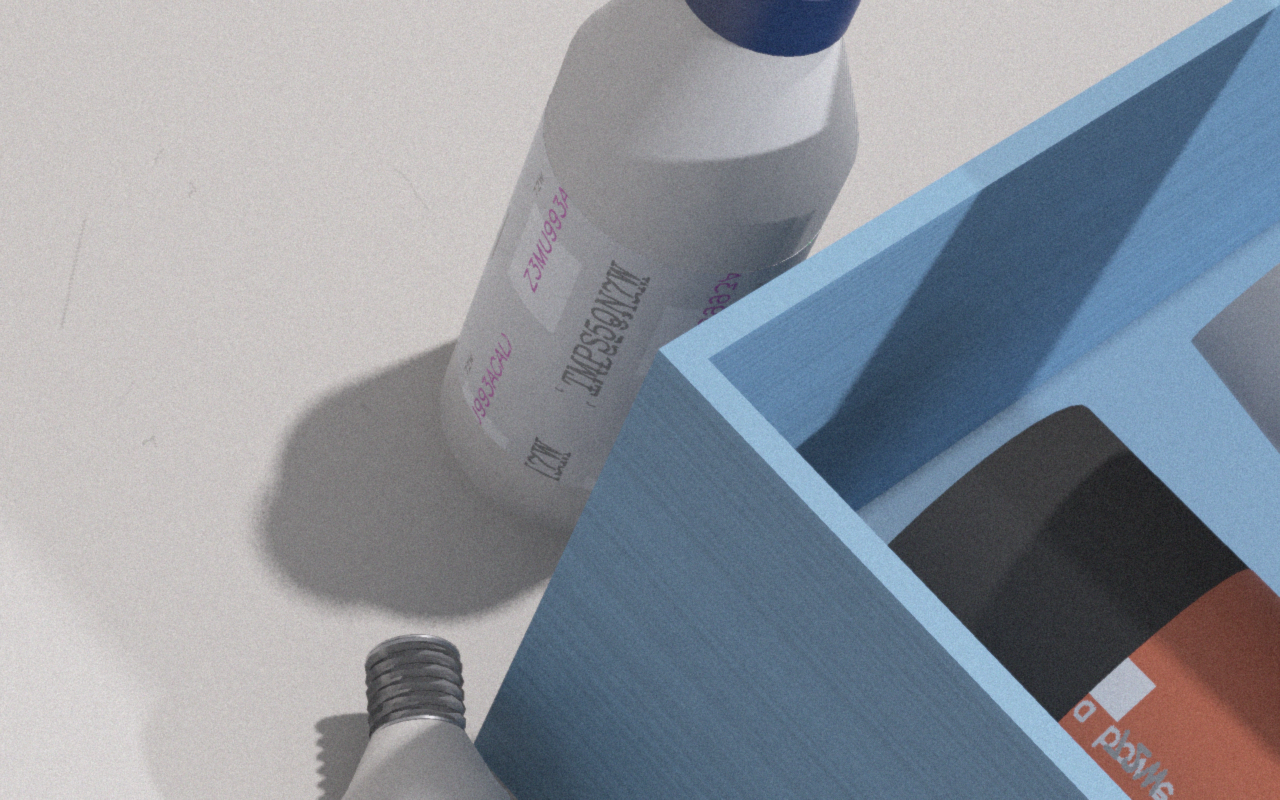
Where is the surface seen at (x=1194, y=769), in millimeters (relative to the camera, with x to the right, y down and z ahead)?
(88, 58, 466)

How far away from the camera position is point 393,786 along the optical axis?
0.476 meters

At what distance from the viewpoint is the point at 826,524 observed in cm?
41.6

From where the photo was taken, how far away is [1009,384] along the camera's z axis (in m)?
0.581

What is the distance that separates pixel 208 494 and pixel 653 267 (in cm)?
10.1

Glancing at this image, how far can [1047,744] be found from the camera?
0.404m

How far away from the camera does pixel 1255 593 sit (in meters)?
0.490

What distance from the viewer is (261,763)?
1.660 ft

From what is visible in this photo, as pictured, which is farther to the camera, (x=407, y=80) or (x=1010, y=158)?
(x=407, y=80)

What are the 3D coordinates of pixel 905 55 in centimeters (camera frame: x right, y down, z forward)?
(5.9, -7.6, 65.1)

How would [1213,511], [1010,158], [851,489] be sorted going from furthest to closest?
[1213,511], [851,489], [1010,158]

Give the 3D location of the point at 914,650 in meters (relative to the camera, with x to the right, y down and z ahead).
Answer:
(0.039, 0.035, 0.414)

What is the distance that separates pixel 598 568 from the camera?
1.521 feet

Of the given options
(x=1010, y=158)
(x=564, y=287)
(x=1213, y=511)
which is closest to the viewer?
(x=1010, y=158)

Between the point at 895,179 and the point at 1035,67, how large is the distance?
5.4cm

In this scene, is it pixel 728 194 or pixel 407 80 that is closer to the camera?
pixel 728 194

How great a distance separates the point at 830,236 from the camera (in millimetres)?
613

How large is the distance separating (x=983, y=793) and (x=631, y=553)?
0.230 ft

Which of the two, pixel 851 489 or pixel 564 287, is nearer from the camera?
pixel 564 287

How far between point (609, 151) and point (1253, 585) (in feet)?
0.425

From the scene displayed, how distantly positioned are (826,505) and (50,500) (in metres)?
0.169

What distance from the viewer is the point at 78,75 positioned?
0.583m

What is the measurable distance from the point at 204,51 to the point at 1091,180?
19.1 centimetres
